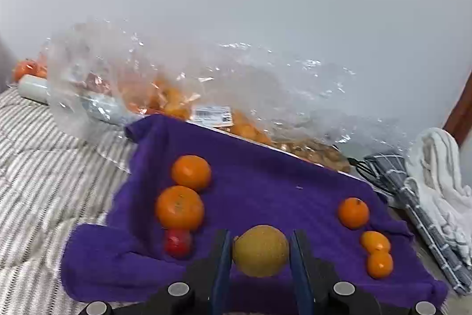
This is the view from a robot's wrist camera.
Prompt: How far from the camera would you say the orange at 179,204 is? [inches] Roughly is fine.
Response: The orange at 179,204 sits about 8 in away.

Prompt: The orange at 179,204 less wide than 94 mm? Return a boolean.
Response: true

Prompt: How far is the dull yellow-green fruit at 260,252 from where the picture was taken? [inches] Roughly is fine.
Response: The dull yellow-green fruit at 260,252 sits about 5 in away.

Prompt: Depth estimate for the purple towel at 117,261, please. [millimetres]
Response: The camera is 136 mm from the purple towel at 117,261.

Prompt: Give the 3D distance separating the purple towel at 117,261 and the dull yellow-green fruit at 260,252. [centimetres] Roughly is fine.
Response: It comes to 9 cm.

